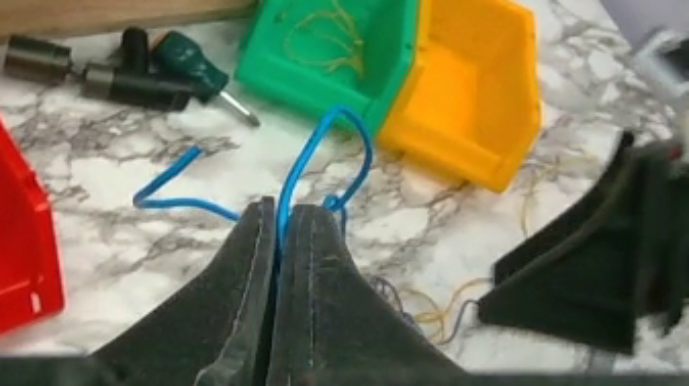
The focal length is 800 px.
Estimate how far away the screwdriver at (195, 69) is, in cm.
59.5
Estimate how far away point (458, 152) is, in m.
0.64
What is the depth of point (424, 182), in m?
0.66
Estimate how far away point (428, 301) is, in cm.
59.2
